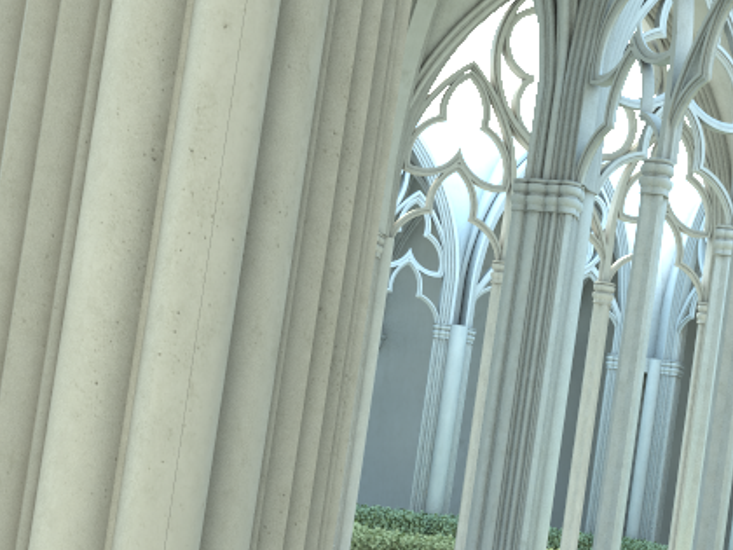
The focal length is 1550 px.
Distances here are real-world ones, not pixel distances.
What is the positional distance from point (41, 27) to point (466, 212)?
24.3 metres

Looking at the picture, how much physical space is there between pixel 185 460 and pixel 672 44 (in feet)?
29.7

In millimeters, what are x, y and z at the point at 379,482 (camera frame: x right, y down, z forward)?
(248, 4001, 29810)

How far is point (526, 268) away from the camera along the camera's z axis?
39.3 feet

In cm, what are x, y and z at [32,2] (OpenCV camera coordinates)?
(-50, -41, 247)

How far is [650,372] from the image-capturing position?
26.6 meters

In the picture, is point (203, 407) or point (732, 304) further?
point (732, 304)

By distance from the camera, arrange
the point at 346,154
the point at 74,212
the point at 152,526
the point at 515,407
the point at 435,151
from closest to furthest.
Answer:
the point at 152,526 → the point at 74,212 → the point at 346,154 → the point at 515,407 → the point at 435,151

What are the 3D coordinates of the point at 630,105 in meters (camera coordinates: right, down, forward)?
(2.12, -1.36, 12.42)

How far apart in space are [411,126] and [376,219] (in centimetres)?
1423

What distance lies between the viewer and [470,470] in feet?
55.2

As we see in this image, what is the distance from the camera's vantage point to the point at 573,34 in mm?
12172

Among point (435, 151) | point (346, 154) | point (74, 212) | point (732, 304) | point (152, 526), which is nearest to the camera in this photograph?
point (152, 526)

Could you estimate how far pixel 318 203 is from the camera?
2.57 m

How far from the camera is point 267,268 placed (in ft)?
7.98

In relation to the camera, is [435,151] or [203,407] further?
[435,151]

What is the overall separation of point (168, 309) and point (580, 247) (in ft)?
33.0

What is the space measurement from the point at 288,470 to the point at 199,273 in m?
0.41

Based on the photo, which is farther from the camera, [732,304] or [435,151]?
[435,151]

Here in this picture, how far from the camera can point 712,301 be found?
41.6 feet

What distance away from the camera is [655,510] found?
2615cm

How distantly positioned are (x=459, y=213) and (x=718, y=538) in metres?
17.6

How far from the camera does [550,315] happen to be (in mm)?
11834
